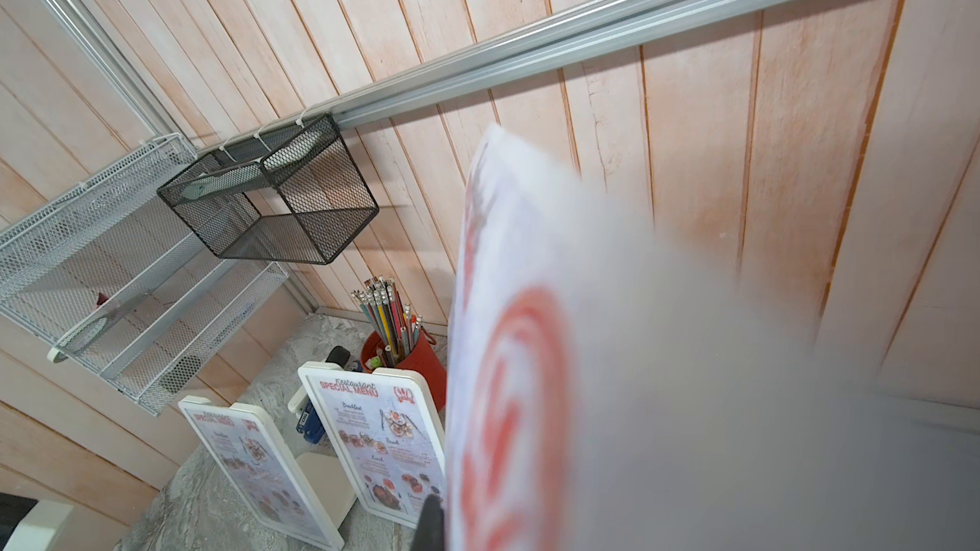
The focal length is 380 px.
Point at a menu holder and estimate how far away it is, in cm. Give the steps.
Location: (295, 491)
Opposite edges: (181, 411), (342, 520)
Apparent size = √((342 - 181)² + (520 - 411)²) = 194 px
True size ≈ 24.8 cm
Distance = focal length × true size / apparent size = 380 × 24.8 / 194 = 48.6 cm
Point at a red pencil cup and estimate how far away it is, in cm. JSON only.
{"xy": [421, 360], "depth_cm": 52.2}
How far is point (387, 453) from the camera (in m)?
0.414
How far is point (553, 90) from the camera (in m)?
0.360
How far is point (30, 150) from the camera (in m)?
0.594
